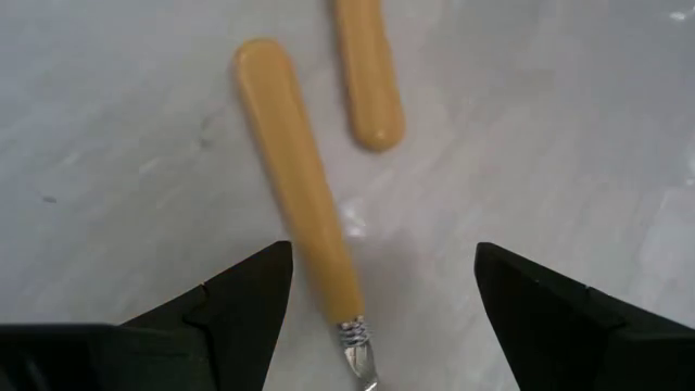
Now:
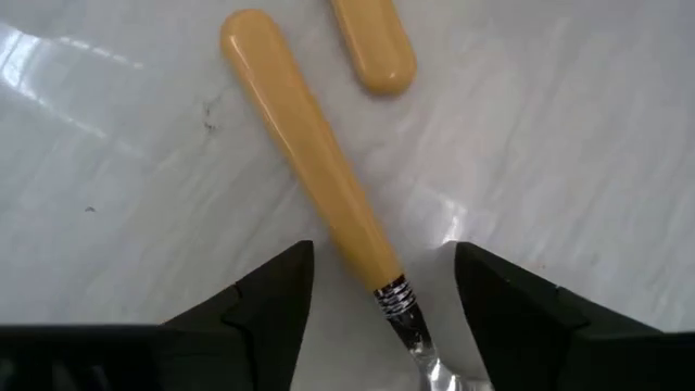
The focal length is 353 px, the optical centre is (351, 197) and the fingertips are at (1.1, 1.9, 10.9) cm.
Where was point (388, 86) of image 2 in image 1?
[376, 142]
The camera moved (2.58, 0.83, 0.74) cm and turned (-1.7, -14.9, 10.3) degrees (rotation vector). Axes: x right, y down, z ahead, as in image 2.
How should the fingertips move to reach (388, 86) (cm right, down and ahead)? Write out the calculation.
In image 1: (376, 142)
Lens distortion: small
Corrected for the turn = (376, 142) rotated by (1.7, 14.9, -10.3) degrees = (460, 116)
Parallax in x = 460 - 388 = 72 px
Pixels from centre = 460 - 351 = 109 px
Depth = (focal length * move right - pixels from centre * move ahead) / parallax = (353 * 2.58 - 109 * 0.74) / 72 = (910.74 - 80.66) / 72 = 830.08 / 72 = 11.5 cm
Right of the camera = (x - centre x) * depth / focal length = (388 - 351) * 11.5 / 353 = 1.2 cm
Down from the camera = (y - centre y) * depth / focal length = (86 - 197) * 11.5 / 353 = -3.6 cm
From the fingertips = (right, down, depth) - fingertips = (1.2, -3.6, 11.5) - (1.1, 1.9, 10.9) = (0.1, -5.5, 0.6) cm
Would closing now pinch that exact spot? no
